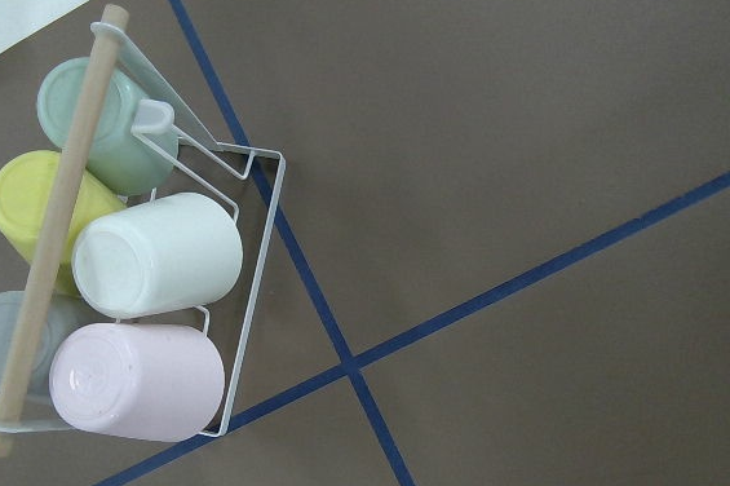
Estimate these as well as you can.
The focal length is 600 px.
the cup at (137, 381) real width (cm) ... 6.3
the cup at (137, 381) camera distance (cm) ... 31.1
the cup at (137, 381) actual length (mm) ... 100
